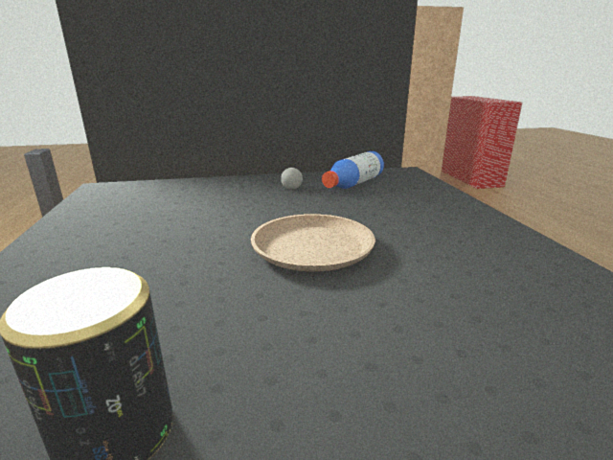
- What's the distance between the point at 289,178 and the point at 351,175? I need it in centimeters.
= 12.1
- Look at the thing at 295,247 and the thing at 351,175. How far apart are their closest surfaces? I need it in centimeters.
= 15.1
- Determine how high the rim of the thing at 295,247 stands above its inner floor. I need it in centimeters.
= 1.5
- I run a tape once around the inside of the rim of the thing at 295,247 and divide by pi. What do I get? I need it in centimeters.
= 15.5
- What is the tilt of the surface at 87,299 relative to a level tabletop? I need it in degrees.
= 0
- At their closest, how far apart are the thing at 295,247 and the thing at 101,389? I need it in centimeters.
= 19.6
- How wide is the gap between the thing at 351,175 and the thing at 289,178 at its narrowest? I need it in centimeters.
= 4.4
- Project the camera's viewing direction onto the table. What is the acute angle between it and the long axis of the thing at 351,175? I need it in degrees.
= 39
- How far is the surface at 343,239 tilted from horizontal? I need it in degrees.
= 0
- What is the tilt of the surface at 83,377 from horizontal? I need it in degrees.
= 90
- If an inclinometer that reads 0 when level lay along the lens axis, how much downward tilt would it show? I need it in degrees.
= 23
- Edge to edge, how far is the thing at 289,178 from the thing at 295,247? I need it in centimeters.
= 17.3
